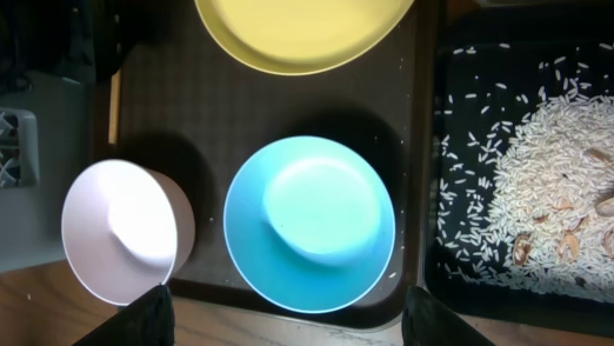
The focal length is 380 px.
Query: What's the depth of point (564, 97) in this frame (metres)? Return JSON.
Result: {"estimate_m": 0.257}
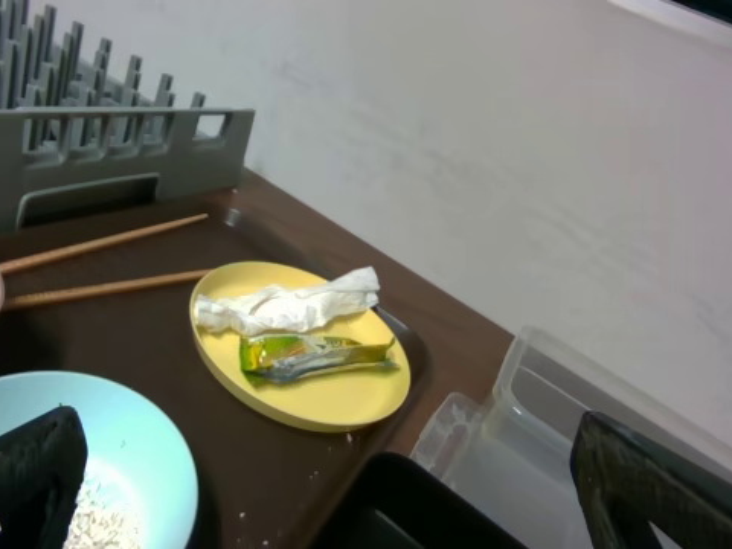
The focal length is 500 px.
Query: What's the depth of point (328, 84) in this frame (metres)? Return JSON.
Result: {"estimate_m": 0.619}
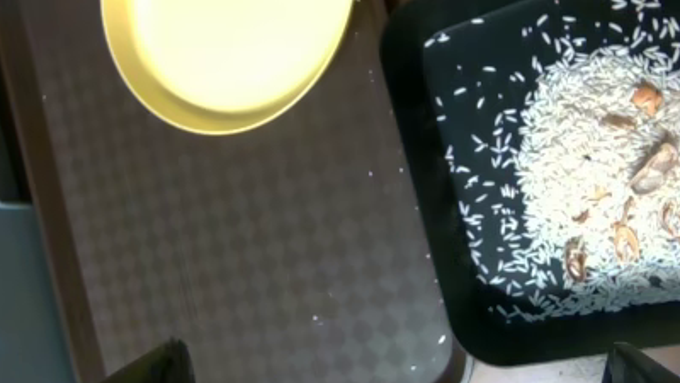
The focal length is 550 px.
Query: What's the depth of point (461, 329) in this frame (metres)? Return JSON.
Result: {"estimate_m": 0.292}
